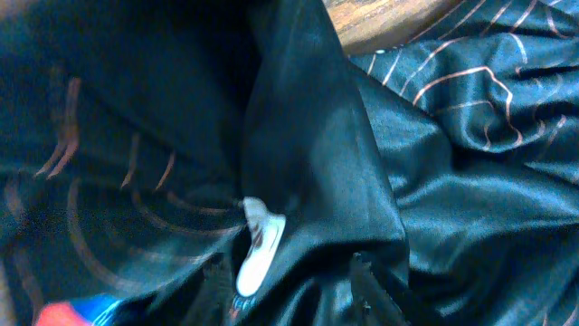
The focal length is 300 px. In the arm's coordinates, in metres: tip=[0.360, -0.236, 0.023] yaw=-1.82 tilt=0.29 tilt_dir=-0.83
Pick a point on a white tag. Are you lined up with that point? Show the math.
White tag: pixel (256, 258)
Where the gripper would land: (283, 248)
Offset right in the image ≈ -0.010 m
Offset up in the image ≈ -0.001 m
Image right, in the arm's axes = (cos(yaw), sin(yaw)) = (cos(-1.82), sin(-1.82)) = (-0.247, -0.969)
Image up, in the arm's axes = (-sin(yaw), cos(yaw)) = (0.969, -0.247)
Move = offset right * image right + offset up * image up = -0.010 * (-0.247, -0.969) + (-0.001) * (0.969, -0.247) = (0.002, 0.010) m
New position = tip + move = (0.360, -0.236) + (0.002, 0.010) = (0.362, -0.226) m
Length of the move = sqrt(0.002^2 + 0.010^2) = 0.010 m
Lined up (within 0.02 m)? 0.010 < 0.02, so yes
